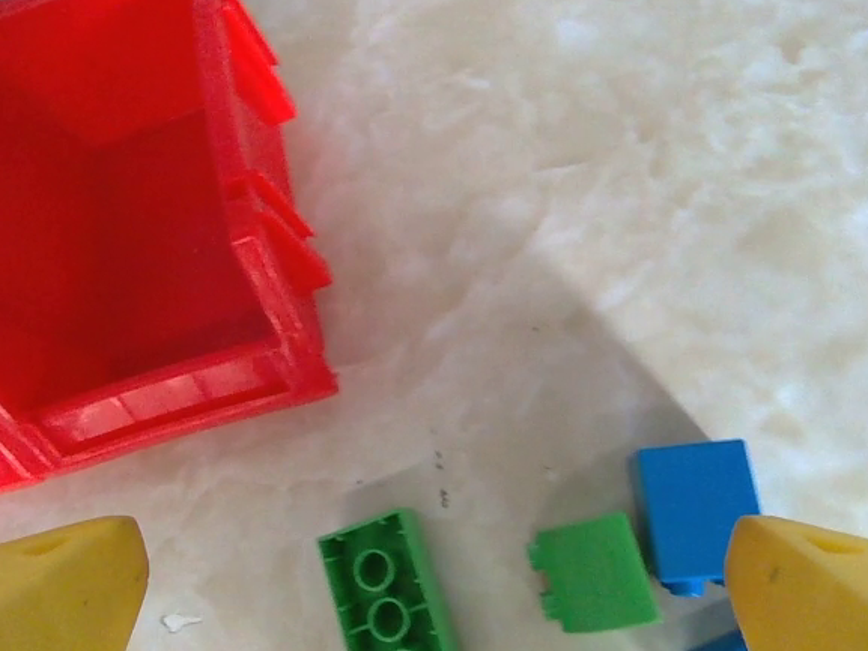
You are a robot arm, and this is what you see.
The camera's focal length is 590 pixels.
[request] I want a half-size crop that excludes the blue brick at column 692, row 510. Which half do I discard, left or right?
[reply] right
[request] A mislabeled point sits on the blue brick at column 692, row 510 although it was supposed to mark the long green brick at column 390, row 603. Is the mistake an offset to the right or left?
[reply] right
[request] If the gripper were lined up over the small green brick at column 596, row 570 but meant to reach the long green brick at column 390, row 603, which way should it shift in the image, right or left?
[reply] left
